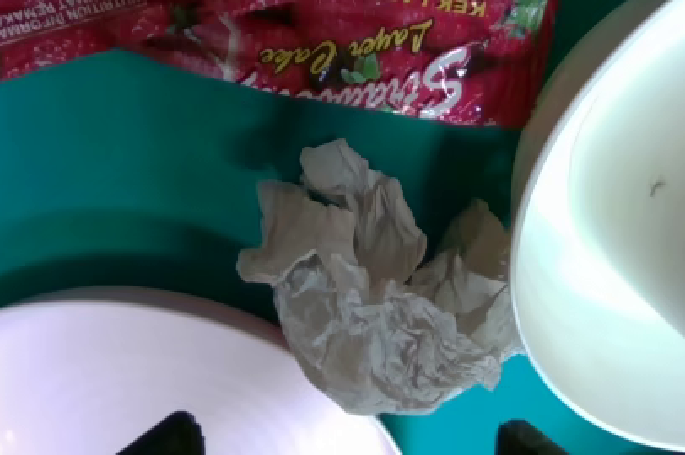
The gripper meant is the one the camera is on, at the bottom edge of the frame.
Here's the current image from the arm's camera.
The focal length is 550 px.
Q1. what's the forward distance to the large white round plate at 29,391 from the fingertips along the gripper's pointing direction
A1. The along-axis distance from the fingertips to the large white round plate at 29,391 works out to 7.9 cm.

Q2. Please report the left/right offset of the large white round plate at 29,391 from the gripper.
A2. Measured sideways from the fingers, the position of the large white round plate at 29,391 is 11.3 cm to the left.

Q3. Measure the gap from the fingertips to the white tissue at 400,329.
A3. The straight-line distance between the gripper tips and the white tissue at 400,329 is 3.7 cm.

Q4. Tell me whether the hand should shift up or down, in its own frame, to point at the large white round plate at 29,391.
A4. In the gripper frame, the vertical direction toward the large white round plate at 29,391 is down.

